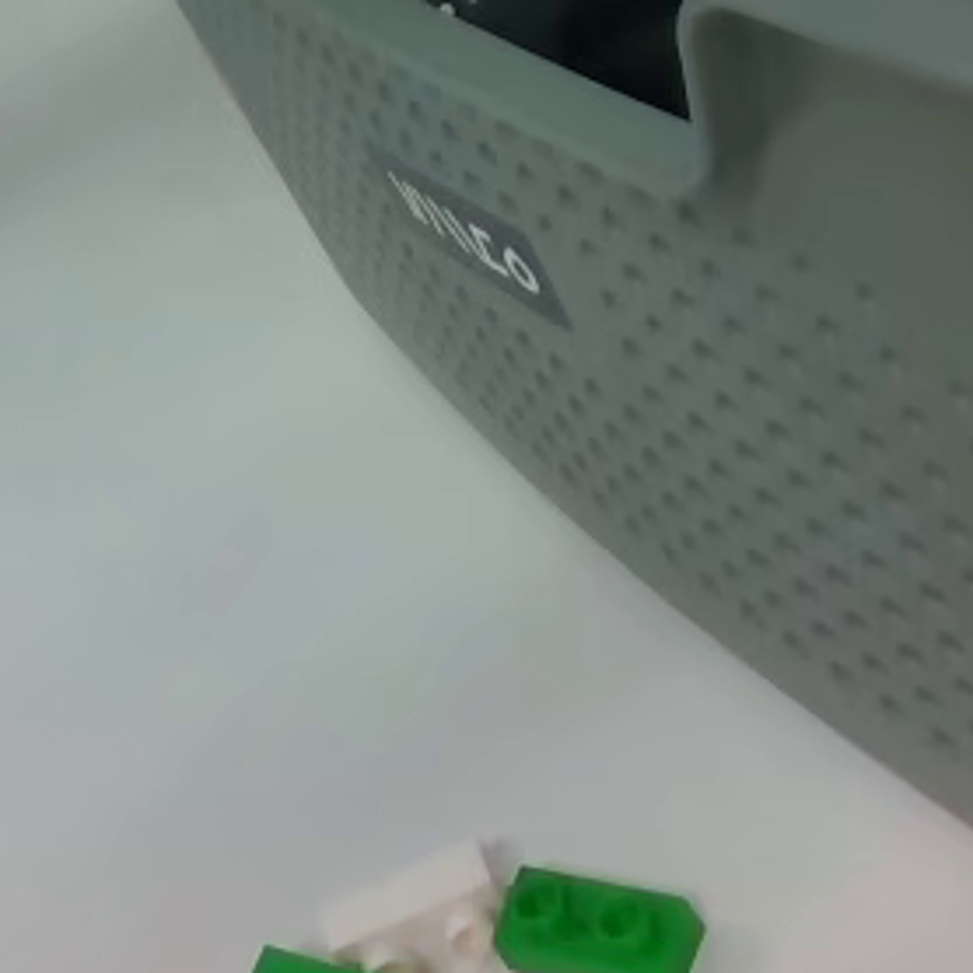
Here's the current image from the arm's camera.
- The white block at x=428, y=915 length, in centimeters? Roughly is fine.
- 3 cm.
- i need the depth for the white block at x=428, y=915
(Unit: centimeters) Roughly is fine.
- 37 cm.
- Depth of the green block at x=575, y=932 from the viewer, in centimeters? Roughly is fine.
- 36 cm.
